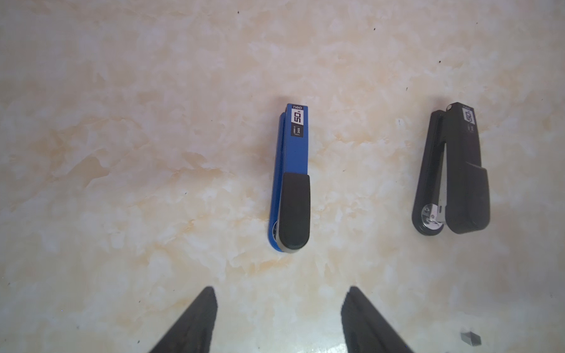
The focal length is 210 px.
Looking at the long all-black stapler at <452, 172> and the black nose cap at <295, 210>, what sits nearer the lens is the black nose cap.
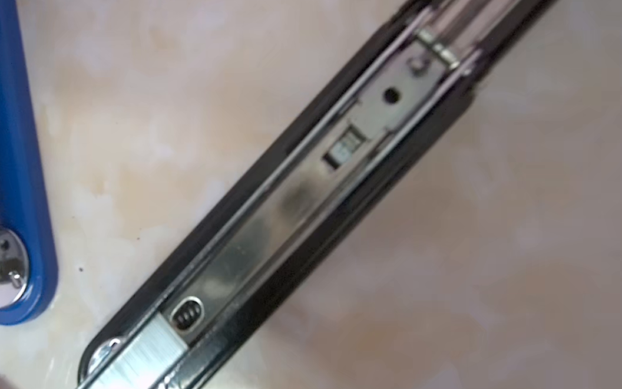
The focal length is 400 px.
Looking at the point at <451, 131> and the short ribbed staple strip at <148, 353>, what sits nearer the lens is the short ribbed staple strip at <148, 353>.
